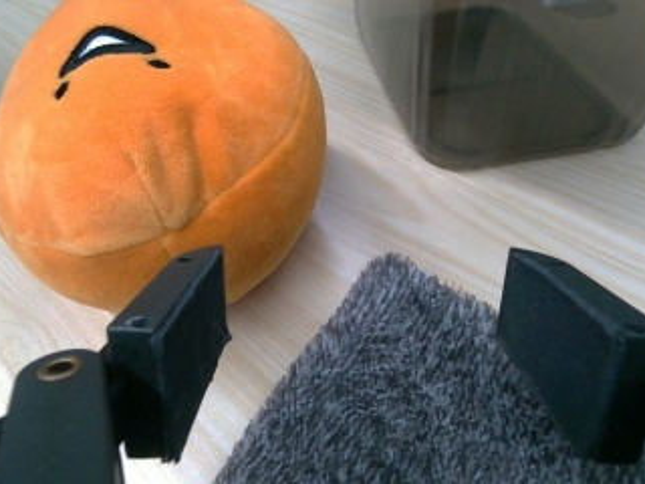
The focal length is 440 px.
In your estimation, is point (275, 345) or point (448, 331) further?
point (275, 345)

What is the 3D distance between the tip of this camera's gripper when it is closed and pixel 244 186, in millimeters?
44

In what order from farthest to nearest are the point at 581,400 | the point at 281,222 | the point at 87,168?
the point at 281,222 > the point at 87,168 > the point at 581,400

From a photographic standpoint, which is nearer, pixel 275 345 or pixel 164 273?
pixel 164 273

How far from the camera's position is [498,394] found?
13.5 centimetres

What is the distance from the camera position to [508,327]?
0.326ft

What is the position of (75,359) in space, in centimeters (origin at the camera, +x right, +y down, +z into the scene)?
(-3.6, 1.7, 6.4)

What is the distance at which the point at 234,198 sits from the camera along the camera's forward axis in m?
0.13

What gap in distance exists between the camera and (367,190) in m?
0.23

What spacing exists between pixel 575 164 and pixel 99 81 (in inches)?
8.78

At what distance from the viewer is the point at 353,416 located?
0.447 ft

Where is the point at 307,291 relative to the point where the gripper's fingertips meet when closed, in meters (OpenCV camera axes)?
(-0.015, 0.013, 0.076)

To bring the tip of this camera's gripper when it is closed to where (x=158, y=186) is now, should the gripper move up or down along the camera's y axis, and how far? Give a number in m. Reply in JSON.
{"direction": "up", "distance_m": 0.024}

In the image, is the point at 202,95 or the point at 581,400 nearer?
the point at 581,400

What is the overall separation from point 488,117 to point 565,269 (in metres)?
0.14

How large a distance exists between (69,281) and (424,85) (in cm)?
16.6

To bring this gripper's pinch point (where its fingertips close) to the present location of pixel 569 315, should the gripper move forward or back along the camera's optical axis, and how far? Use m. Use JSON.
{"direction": "back", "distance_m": 0.035}

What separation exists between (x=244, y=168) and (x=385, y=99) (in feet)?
0.58

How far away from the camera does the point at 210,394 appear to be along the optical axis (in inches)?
6.31

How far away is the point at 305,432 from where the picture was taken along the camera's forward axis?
133mm

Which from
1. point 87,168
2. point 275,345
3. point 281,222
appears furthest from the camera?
point 275,345

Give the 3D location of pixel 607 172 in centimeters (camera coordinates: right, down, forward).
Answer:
(14.6, -3.6, 22.4)

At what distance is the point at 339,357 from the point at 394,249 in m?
0.07

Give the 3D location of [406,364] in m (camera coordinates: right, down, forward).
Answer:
(0.028, 0.040, 0.145)

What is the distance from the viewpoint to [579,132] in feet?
0.73

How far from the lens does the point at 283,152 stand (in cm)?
13.6

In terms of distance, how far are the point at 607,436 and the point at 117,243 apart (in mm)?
118
